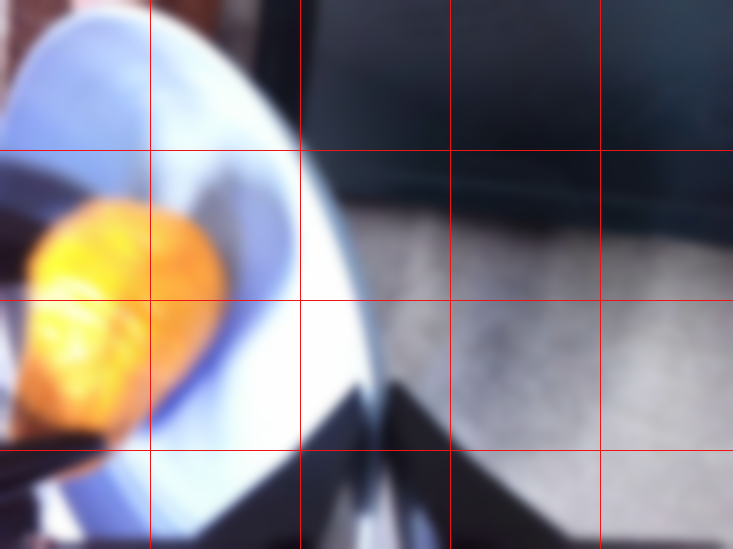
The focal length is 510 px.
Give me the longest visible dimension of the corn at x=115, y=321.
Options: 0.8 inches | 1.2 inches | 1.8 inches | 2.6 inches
2.6 inches
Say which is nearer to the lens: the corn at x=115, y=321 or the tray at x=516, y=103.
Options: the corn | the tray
the corn
